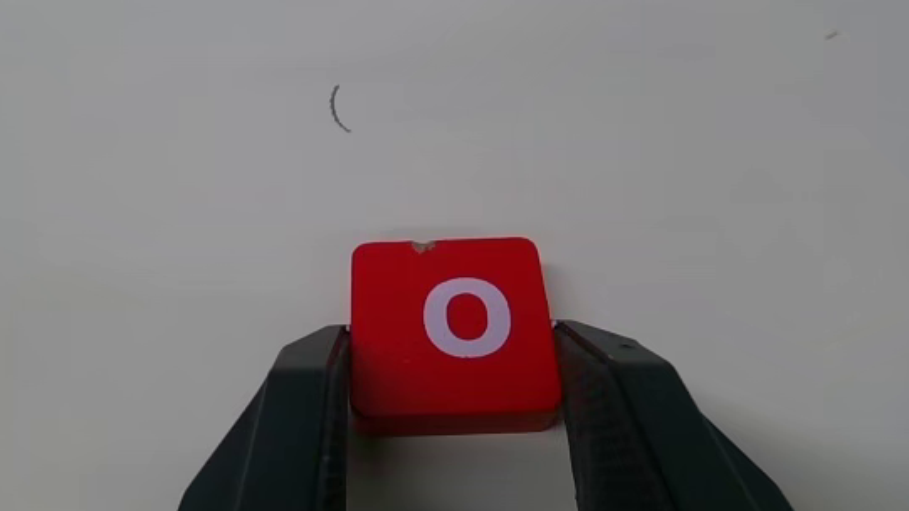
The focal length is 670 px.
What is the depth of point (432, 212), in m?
0.14
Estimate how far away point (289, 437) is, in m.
0.07
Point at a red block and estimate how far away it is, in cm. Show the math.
Location: (454, 355)
Edge pixels: (351, 340), (551, 333)
Apparent size = √((551 − 351)² + (340 − 333)²) = 200 px
Actual size ≈ 3.0 cm
Distance from the camera = focal length × actual size / apparent size = 670 × 3.0 / 200 = 10.1 cm
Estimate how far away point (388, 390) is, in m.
0.10
